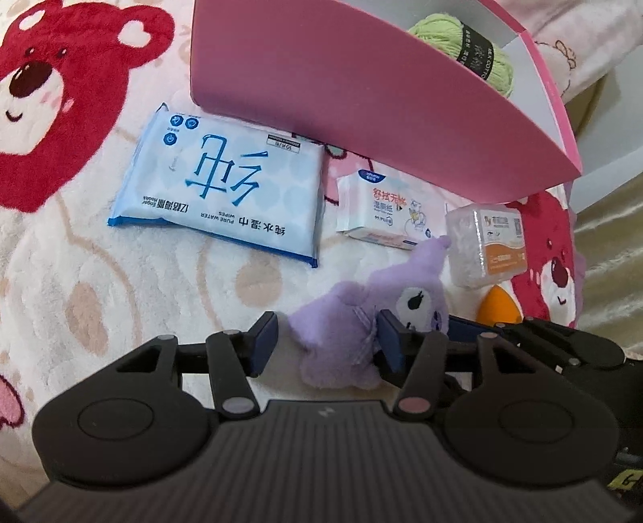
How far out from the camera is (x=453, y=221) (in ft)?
0.69

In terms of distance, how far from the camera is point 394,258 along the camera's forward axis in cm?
20.7

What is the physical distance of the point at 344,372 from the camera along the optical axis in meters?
0.15

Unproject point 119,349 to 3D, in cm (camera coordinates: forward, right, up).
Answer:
(12.7, -11.0, -5.4)

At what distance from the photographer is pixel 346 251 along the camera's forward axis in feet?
0.64

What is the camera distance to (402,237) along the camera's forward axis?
0.20 meters

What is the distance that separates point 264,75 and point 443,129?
11.3 centimetres

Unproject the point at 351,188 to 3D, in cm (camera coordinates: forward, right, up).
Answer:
(19.3, 1.8, 4.0)

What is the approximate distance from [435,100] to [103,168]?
201mm

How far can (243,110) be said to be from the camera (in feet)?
0.58

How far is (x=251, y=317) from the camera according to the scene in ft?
0.54

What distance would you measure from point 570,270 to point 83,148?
0.51 m

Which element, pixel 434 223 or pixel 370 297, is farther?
pixel 434 223

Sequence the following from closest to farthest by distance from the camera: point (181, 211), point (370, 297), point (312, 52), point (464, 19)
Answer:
1. point (312, 52)
2. point (181, 211)
3. point (370, 297)
4. point (464, 19)

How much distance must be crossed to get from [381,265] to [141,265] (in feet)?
0.49

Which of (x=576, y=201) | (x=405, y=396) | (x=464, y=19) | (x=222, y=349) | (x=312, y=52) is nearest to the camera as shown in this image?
(x=405, y=396)

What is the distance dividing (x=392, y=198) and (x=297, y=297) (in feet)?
0.29

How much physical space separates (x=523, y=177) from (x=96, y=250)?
30.1 centimetres

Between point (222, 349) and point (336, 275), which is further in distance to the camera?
point (336, 275)

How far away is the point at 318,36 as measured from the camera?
115 mm

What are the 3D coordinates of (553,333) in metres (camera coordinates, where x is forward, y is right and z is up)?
(0.145, 0.147, -0.054)

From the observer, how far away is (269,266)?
17.4 centimetres

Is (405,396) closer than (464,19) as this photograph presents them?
Yes
